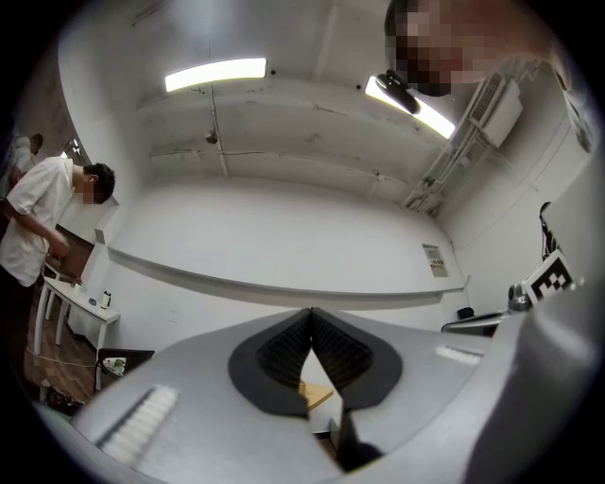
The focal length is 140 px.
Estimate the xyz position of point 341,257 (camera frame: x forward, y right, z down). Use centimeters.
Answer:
(148.6, 38.5, 17.5)

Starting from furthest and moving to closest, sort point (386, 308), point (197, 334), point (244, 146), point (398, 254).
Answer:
point (244, 146), point (398, 254), point (386, 308), point (197, 334)

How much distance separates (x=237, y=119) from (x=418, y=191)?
2.985m

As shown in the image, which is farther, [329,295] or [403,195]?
[403,195]

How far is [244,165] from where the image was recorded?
1.860 m

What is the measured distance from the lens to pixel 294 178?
80.16 inches

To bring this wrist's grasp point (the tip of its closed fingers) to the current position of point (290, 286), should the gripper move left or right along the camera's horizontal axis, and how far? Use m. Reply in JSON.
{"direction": "left", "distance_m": 0.142}

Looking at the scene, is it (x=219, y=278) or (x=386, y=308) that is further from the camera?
(x=386, y=308)

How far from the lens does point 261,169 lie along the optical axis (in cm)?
192.1

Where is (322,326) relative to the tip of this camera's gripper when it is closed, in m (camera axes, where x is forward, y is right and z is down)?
(-0.016, 0.004, 0.009)

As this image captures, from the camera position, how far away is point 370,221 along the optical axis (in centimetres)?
188.3

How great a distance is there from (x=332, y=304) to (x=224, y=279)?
1062 millimetres

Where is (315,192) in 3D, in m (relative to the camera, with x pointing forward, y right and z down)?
(2.035, 0.142, -0.724)

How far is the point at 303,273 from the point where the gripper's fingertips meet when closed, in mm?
1240

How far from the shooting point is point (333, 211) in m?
1.865

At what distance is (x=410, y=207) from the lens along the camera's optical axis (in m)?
2.262

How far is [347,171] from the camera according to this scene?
1.874 metres

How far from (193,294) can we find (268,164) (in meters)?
1.871

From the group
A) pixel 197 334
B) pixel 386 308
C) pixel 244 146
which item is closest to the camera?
pixel 197 334

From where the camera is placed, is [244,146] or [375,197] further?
[375,197]

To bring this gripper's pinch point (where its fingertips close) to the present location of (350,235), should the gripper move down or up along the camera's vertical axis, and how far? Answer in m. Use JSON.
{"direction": "up", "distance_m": 0.119}

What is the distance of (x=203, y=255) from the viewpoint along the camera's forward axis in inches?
48.93

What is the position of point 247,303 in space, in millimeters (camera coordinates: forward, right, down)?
(1227, -552, 594)

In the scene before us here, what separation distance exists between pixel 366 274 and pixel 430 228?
1894 mm

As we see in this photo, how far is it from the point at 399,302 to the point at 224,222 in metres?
2.258

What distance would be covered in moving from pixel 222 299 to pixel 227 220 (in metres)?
0.863

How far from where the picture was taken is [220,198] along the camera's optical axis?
1693 mm
